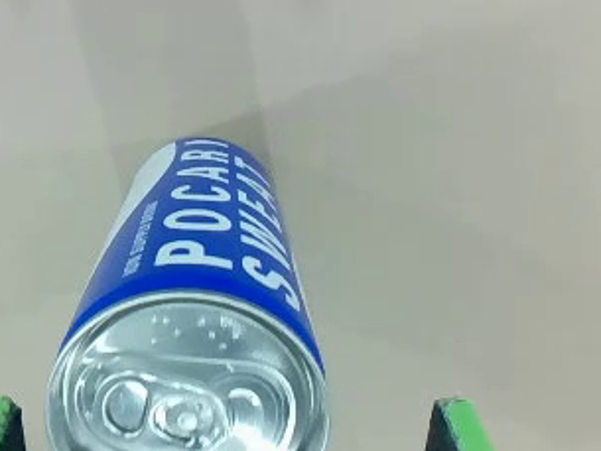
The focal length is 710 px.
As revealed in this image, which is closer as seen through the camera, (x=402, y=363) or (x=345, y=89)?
(x=345, y=89)

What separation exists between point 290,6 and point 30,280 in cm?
13.7

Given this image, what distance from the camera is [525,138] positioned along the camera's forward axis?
0.844 feet

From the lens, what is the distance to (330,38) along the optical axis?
239mm

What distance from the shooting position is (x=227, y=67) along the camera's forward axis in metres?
0.238

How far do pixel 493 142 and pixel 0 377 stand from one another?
21.1 cm

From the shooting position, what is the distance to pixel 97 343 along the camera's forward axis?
0.403 ft

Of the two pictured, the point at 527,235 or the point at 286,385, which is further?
the point at 527,235

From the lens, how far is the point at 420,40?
24.2 centimetres

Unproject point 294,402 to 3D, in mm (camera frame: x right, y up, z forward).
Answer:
(-1, -32, 128)

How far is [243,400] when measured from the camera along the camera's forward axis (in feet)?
0.415

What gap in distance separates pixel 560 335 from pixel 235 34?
0.178 m

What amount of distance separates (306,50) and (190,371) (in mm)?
144

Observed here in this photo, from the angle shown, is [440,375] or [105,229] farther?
[440,375]

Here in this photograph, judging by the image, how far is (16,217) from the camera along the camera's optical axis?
0.246 m

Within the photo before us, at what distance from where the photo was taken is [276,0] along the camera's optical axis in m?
0.233

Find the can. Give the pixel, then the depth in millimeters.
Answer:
(190, 347), 124 millimeters

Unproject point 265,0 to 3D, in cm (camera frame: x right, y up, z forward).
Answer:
(-1.1, 7.5, 23.2)
